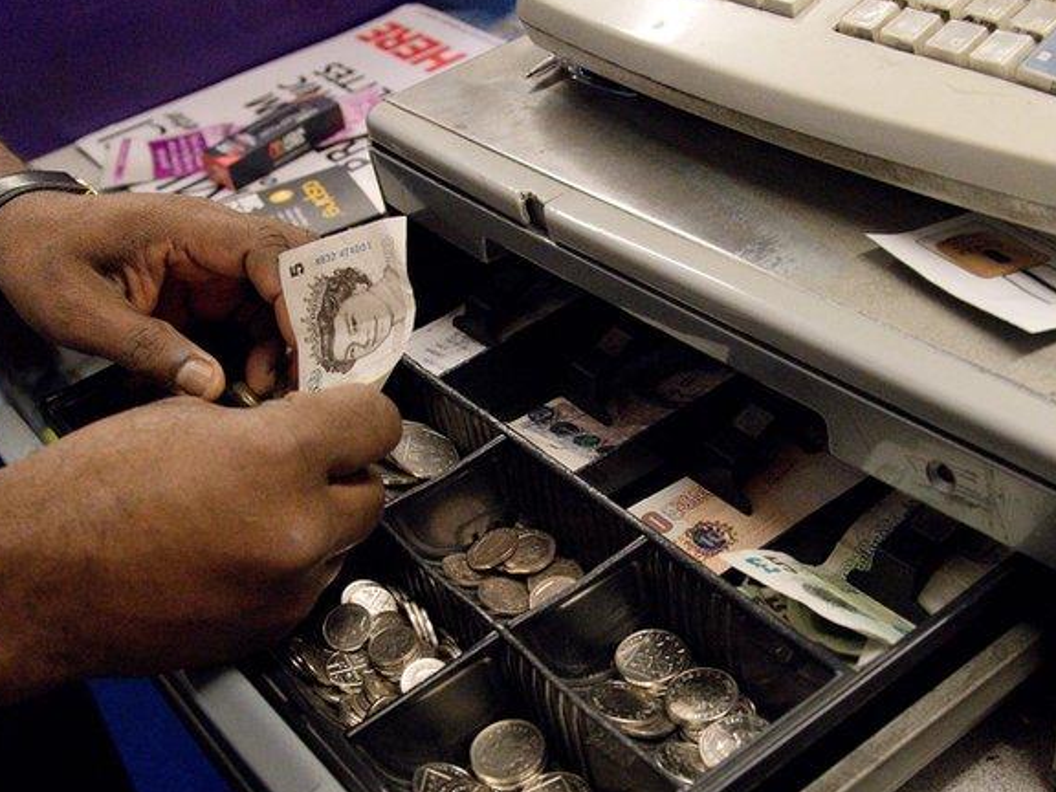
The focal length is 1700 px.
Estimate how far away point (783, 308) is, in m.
0.499
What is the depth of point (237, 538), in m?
0.492
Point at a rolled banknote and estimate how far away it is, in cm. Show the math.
Position in the image: (820, 593)
Edge pixels: (723, 554), (906, 633)
Size in the image = √((906 − 723)² + (633 − 554)²) = 199 px
Real size ≈ 6.1 cm
Depth = focal length × real size ÷ size in the image = 1700 × 6.1 ÷ 199 = 52.1 cm
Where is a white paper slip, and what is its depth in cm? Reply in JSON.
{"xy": [1023, 274], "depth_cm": 49.0}
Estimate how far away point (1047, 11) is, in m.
0.499
